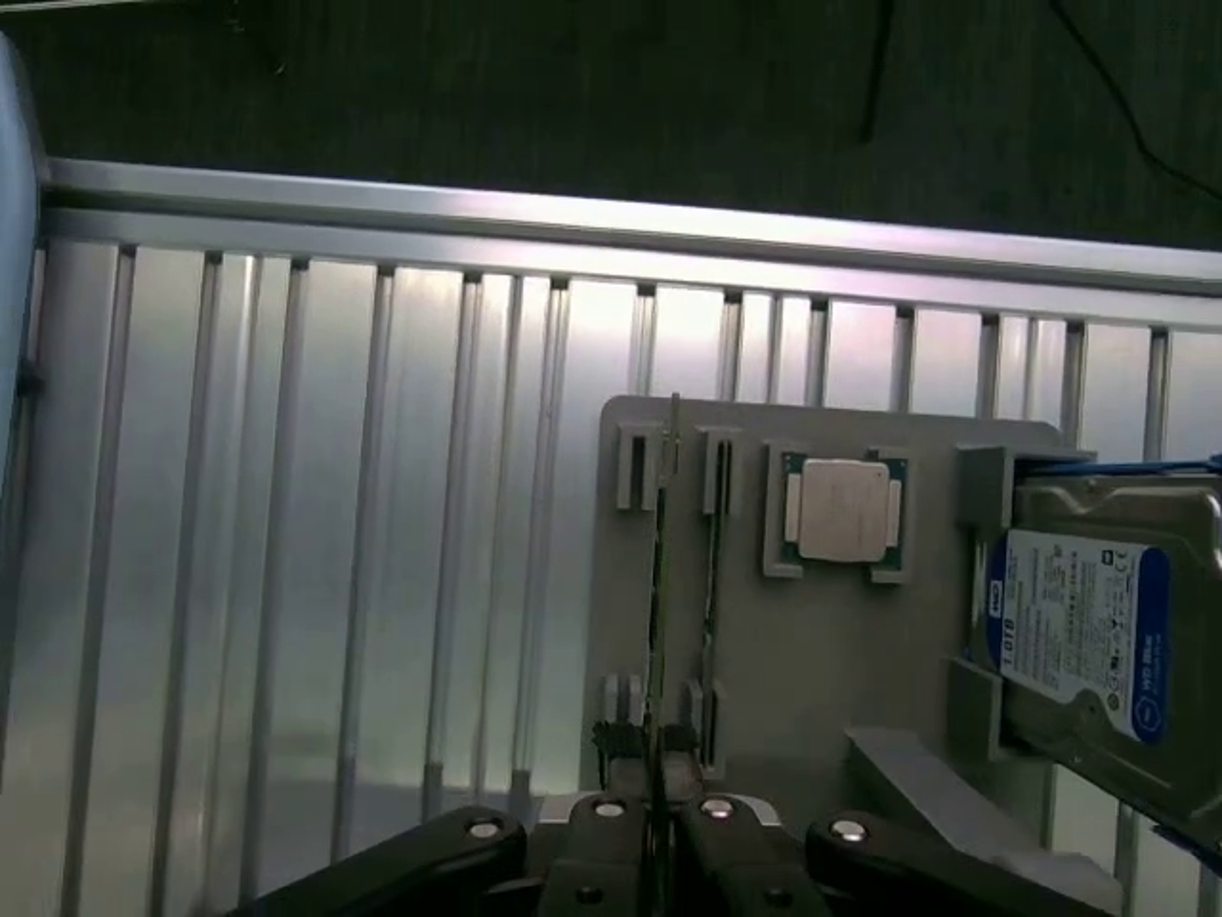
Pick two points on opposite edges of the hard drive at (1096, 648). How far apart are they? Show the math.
True size ≈ 10.1 cm
Edge pixels: (1096, 474), (1096, 784)
Size in pixels = 784 - 474 = 310 px
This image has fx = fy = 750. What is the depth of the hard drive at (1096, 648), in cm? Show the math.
Distance = focal length * true size / size in pixels = 750 * 10.1 / 310 = 24.4 cm
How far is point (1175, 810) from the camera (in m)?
0.210
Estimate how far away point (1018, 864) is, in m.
0.203
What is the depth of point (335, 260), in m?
0.343
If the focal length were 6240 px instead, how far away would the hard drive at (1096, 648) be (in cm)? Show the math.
Distance = focal length * true size / size in pixels = 6240 * 10.1 / 310 = 203.3 cm
